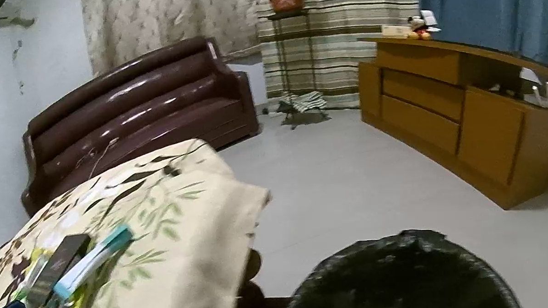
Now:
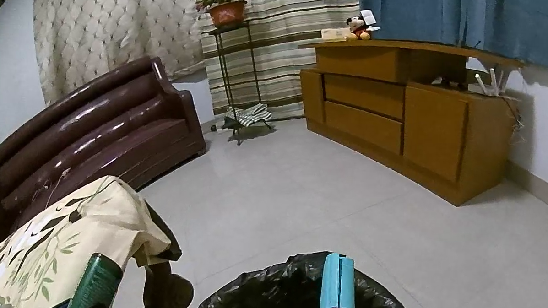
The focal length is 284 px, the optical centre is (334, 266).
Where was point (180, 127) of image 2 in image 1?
[234, 108]
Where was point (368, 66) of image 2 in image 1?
[429, 66]
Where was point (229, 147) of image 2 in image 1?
[281, 131]
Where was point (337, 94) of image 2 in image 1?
[395, 90]
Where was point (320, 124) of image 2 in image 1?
[375, 117]
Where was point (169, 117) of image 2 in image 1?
[223, 97]
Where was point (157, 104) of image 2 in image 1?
[211, 83]
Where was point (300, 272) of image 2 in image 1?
[415, 244]
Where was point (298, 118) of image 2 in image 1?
[352, 109]
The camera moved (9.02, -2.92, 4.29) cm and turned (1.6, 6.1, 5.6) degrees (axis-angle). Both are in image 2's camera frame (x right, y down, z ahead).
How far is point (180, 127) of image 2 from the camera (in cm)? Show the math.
In image 1: (234, 108)
Lens distortion: too large to triangulate
Depth by eye ~ 160.7 cm
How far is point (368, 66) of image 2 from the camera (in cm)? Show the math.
In image 1: (429, 66)
Lens distortion: too large to triangulate
Depth by eye ~ 107.8 cm
